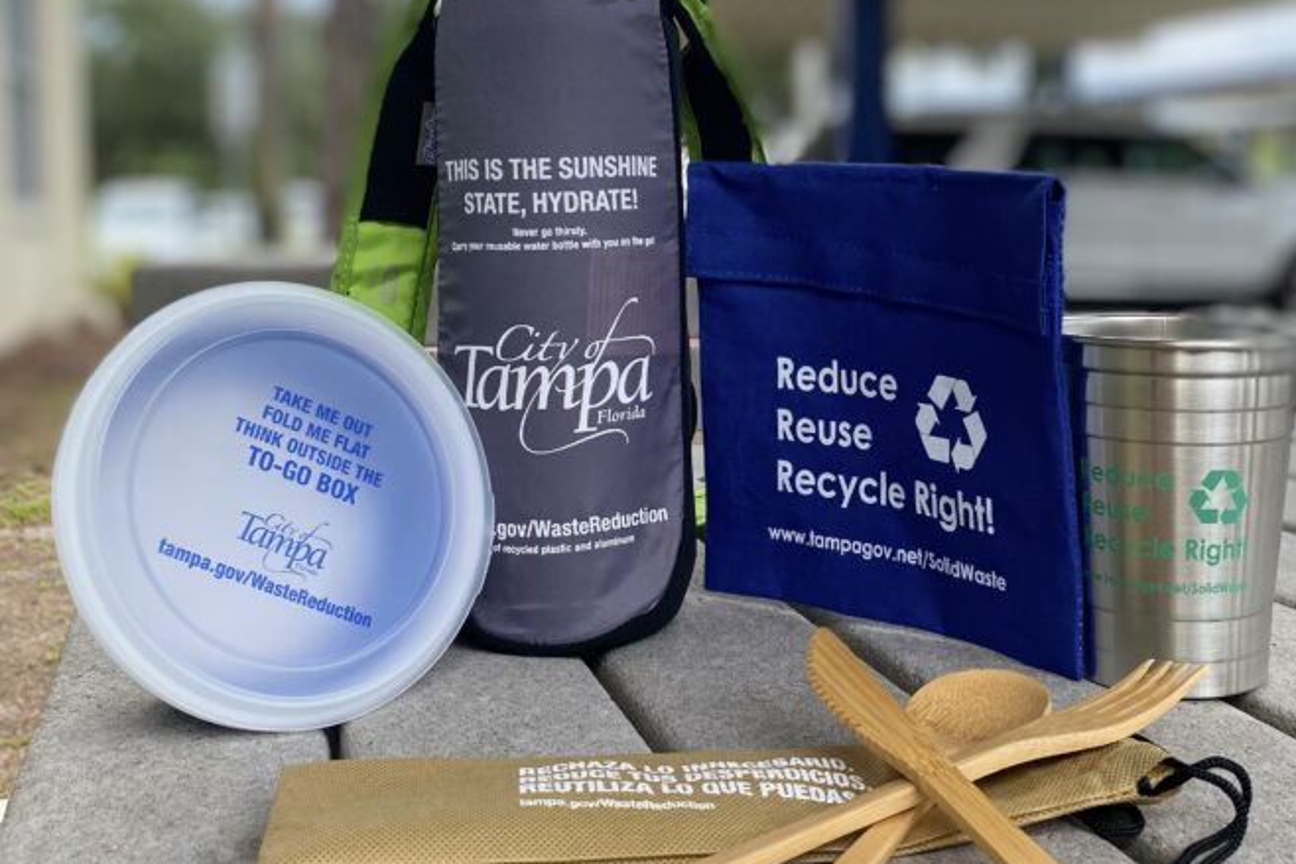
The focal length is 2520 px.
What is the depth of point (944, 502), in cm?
79.2
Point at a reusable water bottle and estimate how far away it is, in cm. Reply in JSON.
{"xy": [558, 231], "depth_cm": 78.8}
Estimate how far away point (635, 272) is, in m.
0.805
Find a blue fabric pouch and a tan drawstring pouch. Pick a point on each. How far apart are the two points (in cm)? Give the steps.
Blue fabric pouch: pixel (891, 398), depth ≈ 80.3 cm
Tan drawstring pouch: pixel (615, 811), depth ≈ 65.0 cm
Difference across the image ≈ 12.8 cm
Depth difference = 80.3 - 65.0 = 15.3 cm
Distance = √(difference across the image² + depth difference²) = √(12.8² + 15.3²) = 19.9 cm
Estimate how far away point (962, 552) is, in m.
0.790
